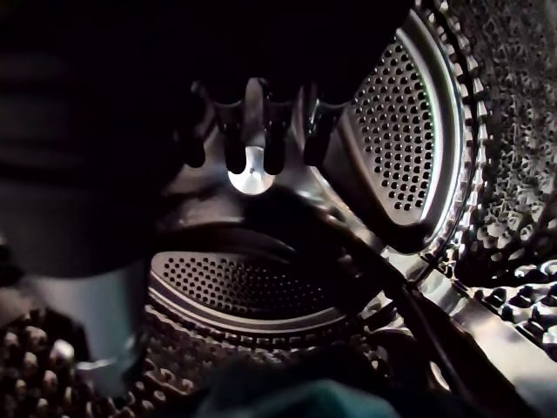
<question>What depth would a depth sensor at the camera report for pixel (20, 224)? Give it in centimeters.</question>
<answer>6.1 cm</answer>
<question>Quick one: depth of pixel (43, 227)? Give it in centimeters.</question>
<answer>6.3 cm</answer>
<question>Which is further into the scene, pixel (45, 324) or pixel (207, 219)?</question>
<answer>Pixel (207, 219)</answer>
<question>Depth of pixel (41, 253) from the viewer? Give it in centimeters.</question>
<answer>6.6 cm</answer>
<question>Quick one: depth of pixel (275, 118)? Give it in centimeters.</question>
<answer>11.4 cm</answer>
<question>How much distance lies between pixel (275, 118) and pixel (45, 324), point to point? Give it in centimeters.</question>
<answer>11.2 cm</answer>
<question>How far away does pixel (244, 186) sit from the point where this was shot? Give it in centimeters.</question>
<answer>17.9 cm</answer>
